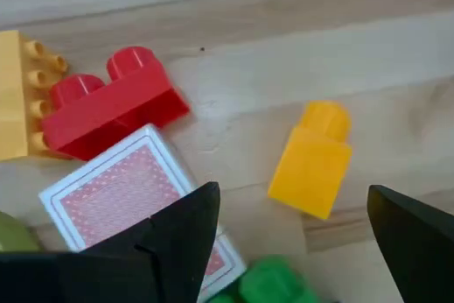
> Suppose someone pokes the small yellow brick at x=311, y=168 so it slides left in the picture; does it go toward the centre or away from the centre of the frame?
toward the centre
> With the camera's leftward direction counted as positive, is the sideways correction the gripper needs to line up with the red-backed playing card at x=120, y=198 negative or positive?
positive
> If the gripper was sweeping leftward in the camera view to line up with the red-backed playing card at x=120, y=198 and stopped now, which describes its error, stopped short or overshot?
stopped short
